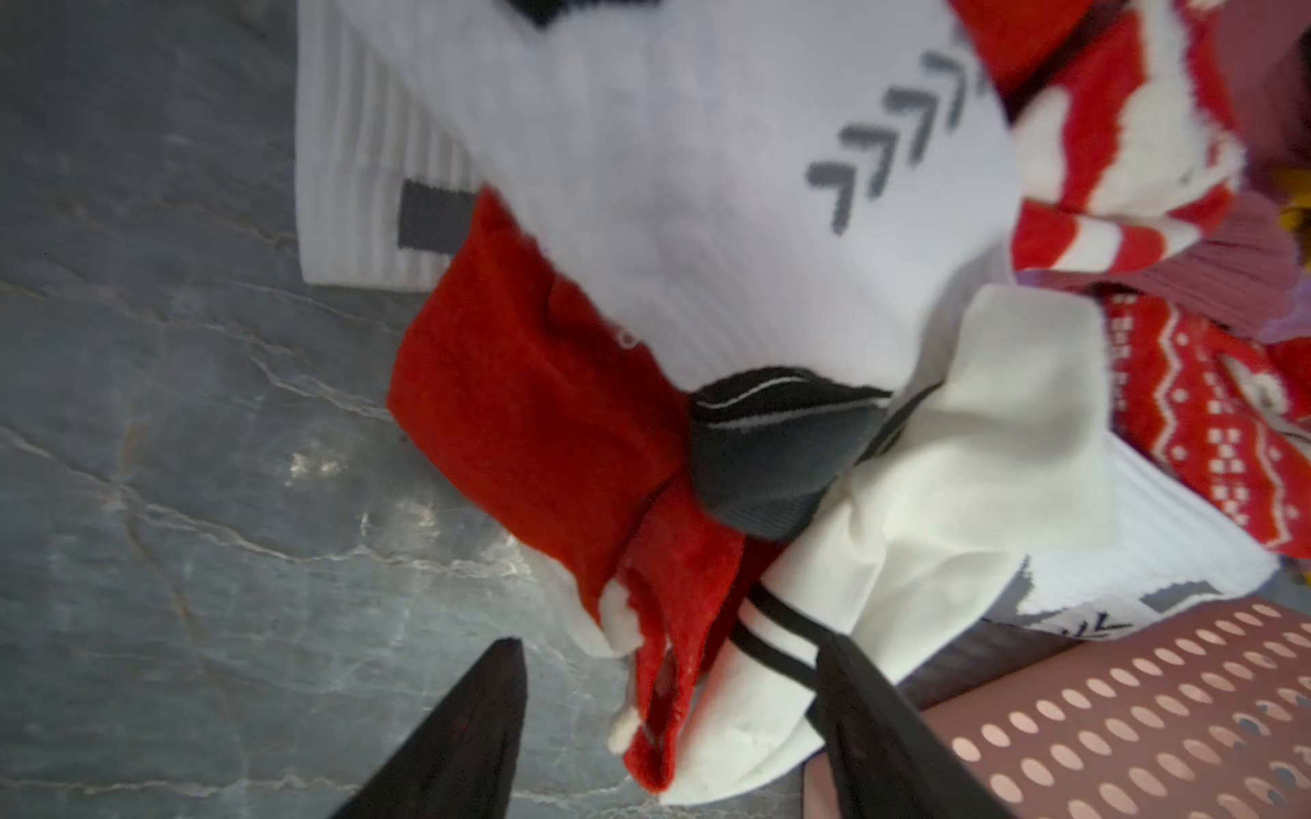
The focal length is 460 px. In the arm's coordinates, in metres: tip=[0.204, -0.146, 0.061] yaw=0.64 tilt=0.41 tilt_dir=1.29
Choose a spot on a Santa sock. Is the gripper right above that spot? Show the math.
Santa sock: at (1204, 388)
Spot straight below the gripper: (648, 635)
Error right in the image ≈ 0.182 m
Error up in the image ≈ 0.042 m
Image right, in the arm's axes = (cos(yaw), sin(yaw)) = (cos(0.64), sin(0.64)) = (0.802, 0.597)
Image up, in the arm's axes = (-sin(yaw), cos(yaw)) = (-0.597, 0.802)
Move = error right × image right + error up × image up = 0.182 × (0.802, 0.597) + 0.042 × (-0.597, 0.802) = (0.121, 0.142) m
Target = tip + move = (0.204, -0.146) + (0.121, 0.142) = (0.325, -0.004) m
Length of the move = √(0.121² + 0.142²) = 0.187 m
Lined up (within 0.02 m)? 0.187 ≥ 0.02, so no
